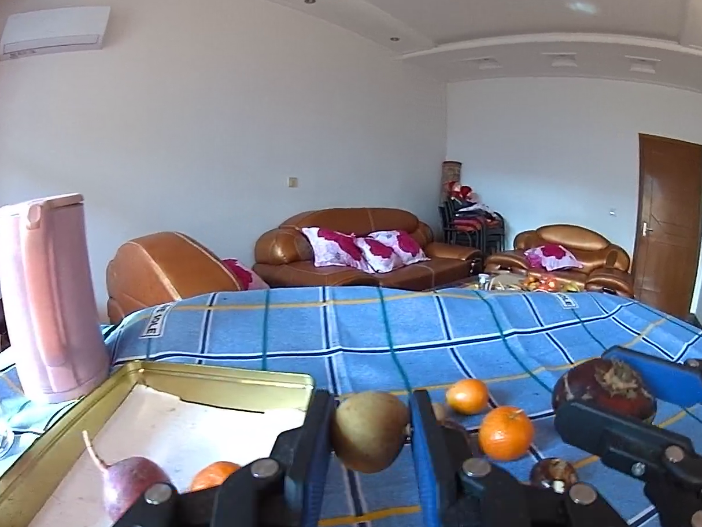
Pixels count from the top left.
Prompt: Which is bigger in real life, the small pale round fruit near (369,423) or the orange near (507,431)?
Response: The orange

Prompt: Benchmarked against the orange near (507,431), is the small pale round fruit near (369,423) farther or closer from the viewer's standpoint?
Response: Closer

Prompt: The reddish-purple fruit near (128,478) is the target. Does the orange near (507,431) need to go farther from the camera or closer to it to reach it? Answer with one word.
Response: Closer

